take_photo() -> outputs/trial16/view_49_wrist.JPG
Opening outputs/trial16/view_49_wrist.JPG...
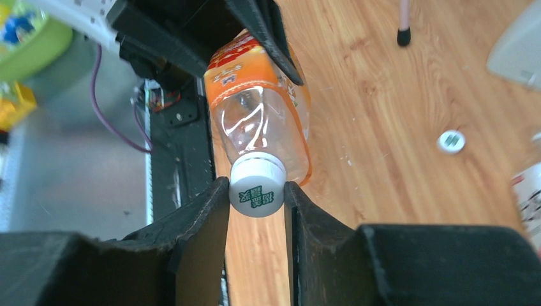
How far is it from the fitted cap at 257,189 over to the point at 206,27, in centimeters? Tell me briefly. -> Approximately 14.8 cm.
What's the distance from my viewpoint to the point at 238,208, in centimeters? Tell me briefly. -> Roughly 14.5 cm.
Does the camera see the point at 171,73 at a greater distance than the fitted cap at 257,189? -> Yes
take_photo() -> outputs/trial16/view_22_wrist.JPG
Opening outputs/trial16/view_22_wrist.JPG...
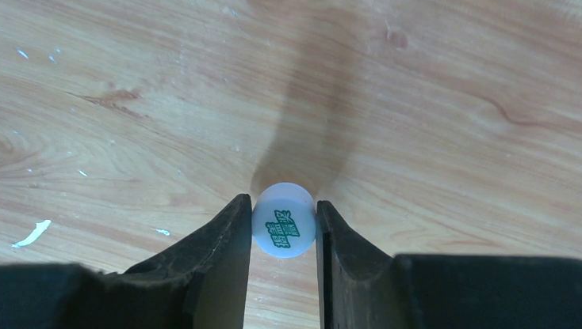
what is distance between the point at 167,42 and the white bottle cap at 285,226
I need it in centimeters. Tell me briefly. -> About 8.4 cm apart.
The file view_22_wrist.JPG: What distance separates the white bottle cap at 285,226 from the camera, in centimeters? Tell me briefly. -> The white bottle cap at 285,226 sits about 13.8 cm away.
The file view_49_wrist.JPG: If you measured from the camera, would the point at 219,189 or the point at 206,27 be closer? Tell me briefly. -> Looks like the point at 219,189.
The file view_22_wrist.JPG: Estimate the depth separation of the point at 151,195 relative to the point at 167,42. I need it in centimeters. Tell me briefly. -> Estimated 3.7 cm.
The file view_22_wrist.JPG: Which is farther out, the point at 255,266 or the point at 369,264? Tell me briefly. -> The farther one is the point at 255,266.
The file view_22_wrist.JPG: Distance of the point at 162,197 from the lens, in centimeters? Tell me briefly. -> 16.3 cm, roughly.
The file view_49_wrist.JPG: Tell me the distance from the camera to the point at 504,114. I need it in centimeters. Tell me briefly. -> Close to 36.1 cm.
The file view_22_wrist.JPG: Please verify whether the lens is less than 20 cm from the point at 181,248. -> Yes
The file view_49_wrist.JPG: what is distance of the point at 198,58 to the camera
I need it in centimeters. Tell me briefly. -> Approximately 20.4 cm.
